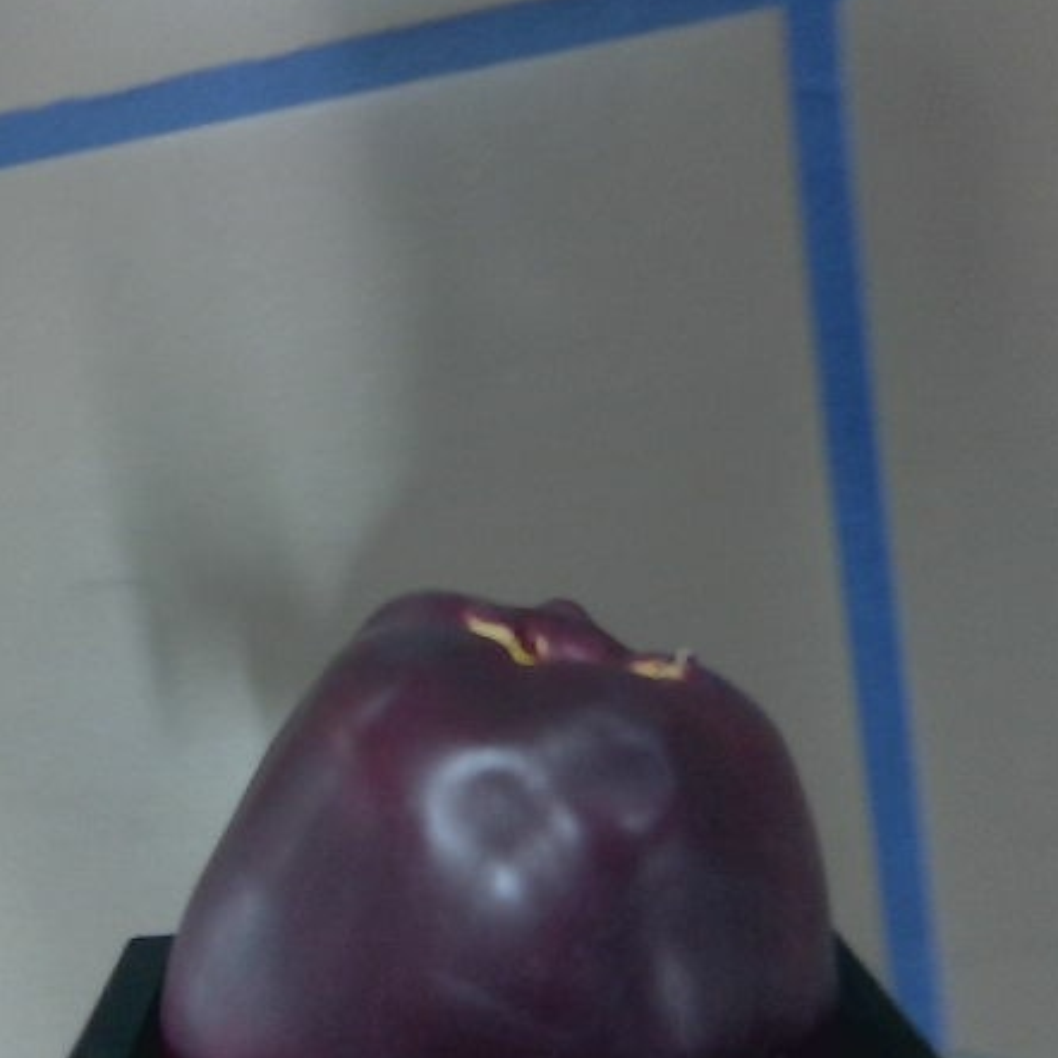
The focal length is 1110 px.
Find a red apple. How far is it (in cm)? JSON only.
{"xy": [511, 898], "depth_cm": 13.2}
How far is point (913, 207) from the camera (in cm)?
19.5
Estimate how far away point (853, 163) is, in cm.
19.4
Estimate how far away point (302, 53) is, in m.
0.196
